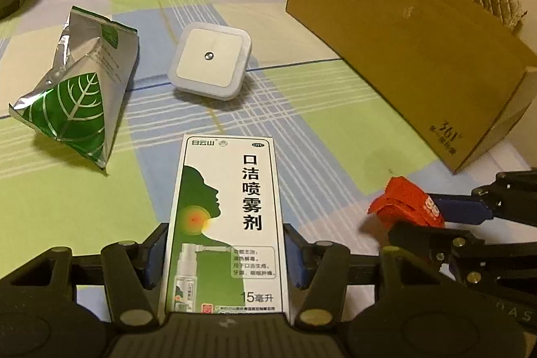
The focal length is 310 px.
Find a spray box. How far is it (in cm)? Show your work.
Position in the image: (224, 219)
Edges: (169, 227), (281, 220)
Apparent size = sqrt((281 - 169)^2 + (227 - 220)^2) = 112 px
Physical size: about 5.2 cm
Depth = focal length * physical size / apparent size = 310 * 5.2 / 112 = 14.4 cm
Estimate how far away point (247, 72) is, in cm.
29.9
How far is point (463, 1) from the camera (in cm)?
30.8
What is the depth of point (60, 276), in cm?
7.5
